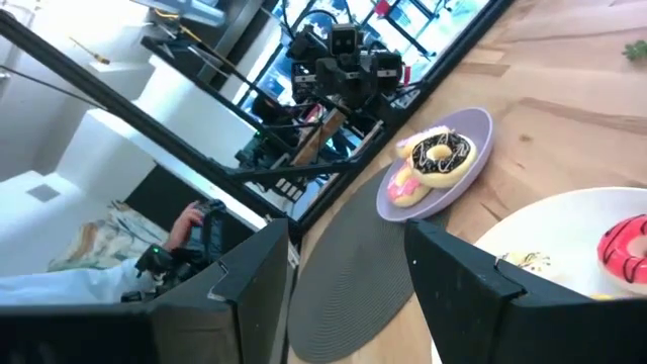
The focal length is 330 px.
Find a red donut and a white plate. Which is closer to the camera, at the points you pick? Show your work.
Red donut: pixel (623, 242), depth: about 19.8 cm
White plate: pixel (558, 226), depth: about 25.4 cm
Comparison: 19.8 < 25.4
Closer: red donut
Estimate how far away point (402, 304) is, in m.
0.360
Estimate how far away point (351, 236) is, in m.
0.583
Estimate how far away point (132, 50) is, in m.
3.240
